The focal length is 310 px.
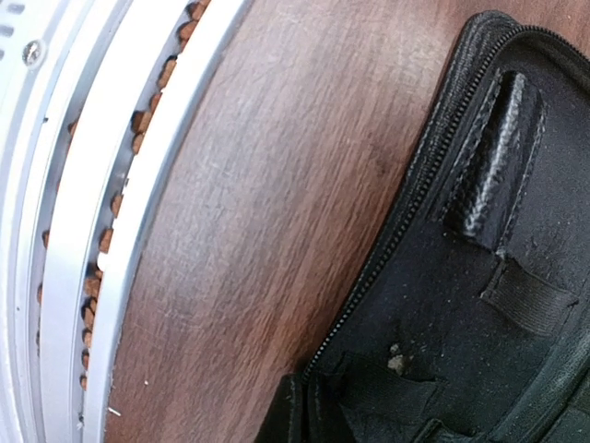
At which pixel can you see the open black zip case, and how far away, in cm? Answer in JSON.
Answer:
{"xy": [479, 305], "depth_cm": 9.0}

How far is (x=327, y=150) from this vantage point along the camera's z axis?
0.291ft

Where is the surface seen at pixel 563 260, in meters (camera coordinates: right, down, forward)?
(0.099, 0.015, 0.088)

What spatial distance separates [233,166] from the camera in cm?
9.0

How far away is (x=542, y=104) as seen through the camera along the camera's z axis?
76 mm

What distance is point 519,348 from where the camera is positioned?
3.64 inches

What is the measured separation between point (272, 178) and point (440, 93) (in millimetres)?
57

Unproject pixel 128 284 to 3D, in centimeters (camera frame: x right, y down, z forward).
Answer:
(-6.0, 2.3, 9.7)

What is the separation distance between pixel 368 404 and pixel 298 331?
3.7 centimetres

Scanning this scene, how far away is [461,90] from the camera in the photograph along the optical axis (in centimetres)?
8.0

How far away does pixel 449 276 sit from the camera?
0.089 meters

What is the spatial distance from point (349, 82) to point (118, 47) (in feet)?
0.260

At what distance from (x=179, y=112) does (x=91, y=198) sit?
0.144 feet

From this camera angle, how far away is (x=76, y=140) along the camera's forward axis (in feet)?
0.291

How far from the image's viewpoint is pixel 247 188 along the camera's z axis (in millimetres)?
91
